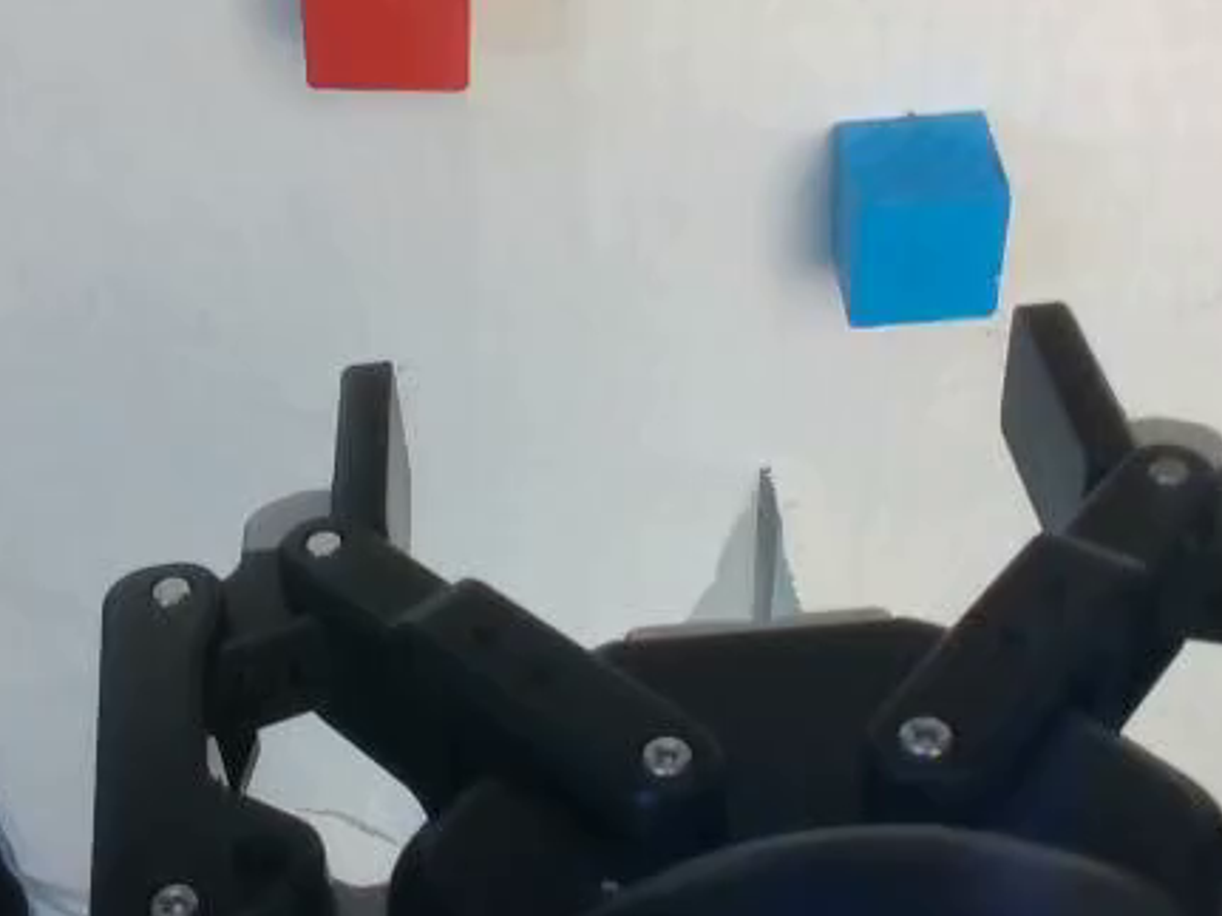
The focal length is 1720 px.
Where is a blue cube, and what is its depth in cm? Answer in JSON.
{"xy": [917, 216], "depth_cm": 55.1}
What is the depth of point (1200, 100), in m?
0.574
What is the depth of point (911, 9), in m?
0.553
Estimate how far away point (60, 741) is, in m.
0.835
